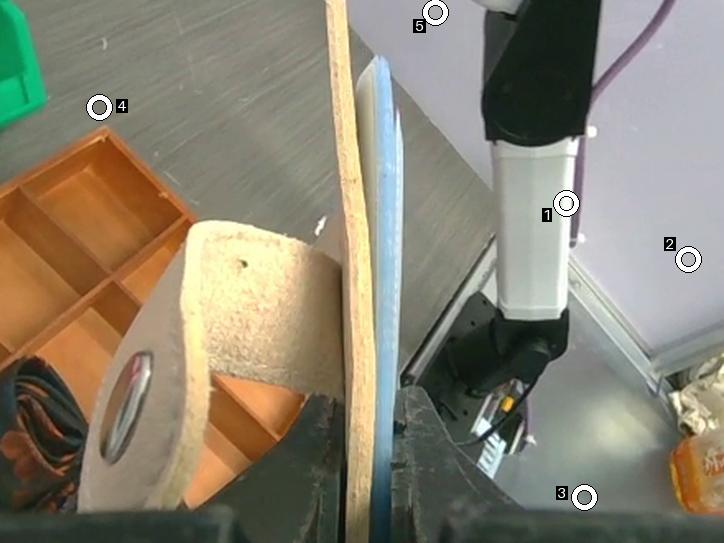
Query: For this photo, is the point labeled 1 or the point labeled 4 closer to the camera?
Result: point labeled 1
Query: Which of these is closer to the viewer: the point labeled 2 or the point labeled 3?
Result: point labeled 3
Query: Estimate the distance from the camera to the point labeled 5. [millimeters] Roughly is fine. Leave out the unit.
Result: 842
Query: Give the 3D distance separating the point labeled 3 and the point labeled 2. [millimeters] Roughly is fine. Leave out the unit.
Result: 332
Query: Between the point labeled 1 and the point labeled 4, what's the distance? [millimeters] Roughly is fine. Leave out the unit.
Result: 382
